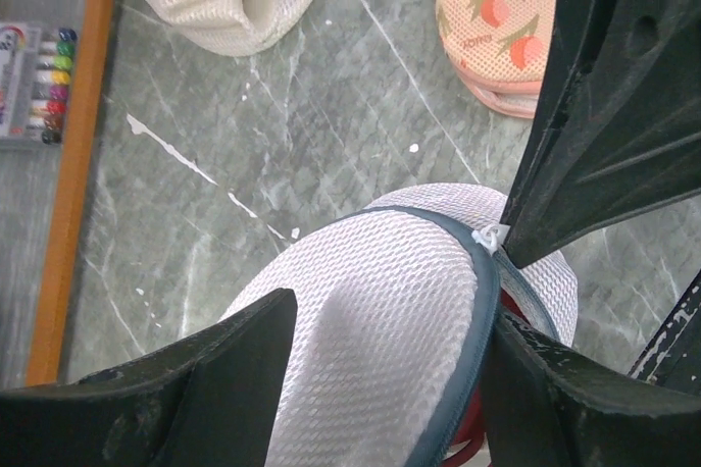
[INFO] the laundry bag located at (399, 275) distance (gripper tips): 1.1 centimeters
